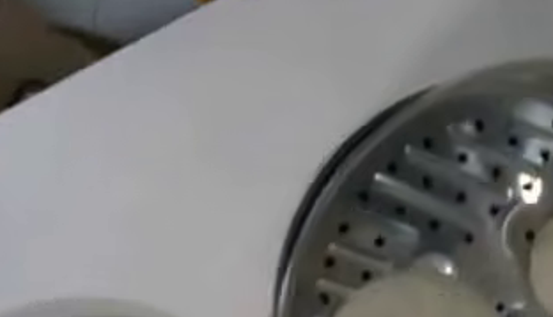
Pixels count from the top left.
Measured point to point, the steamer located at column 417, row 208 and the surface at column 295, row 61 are 8.0 in apart.
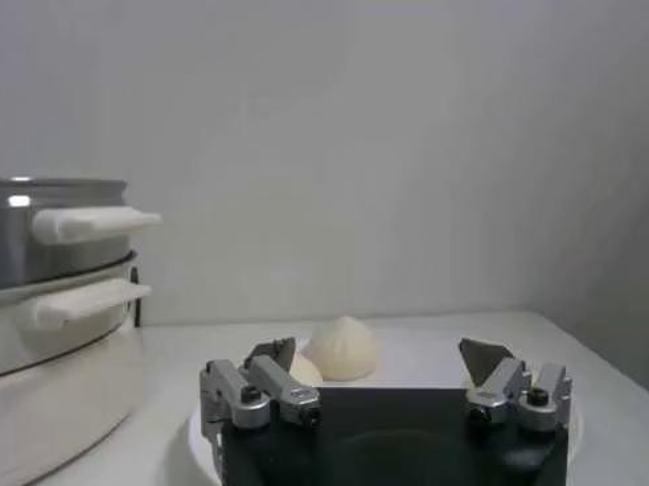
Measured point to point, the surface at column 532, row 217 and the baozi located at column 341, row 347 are 14.9 in apart.
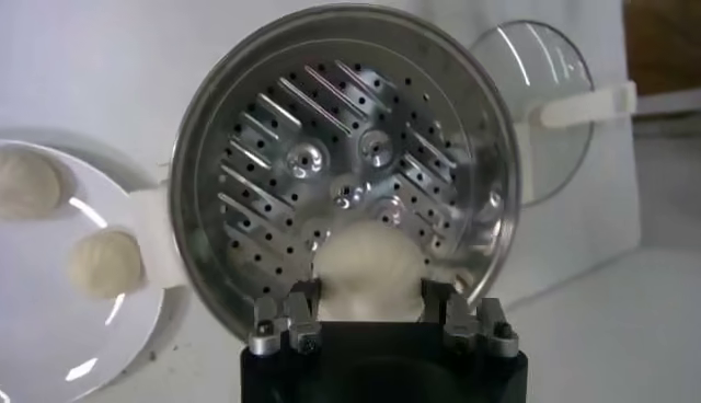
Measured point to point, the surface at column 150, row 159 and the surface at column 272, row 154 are 8.0 in apart.
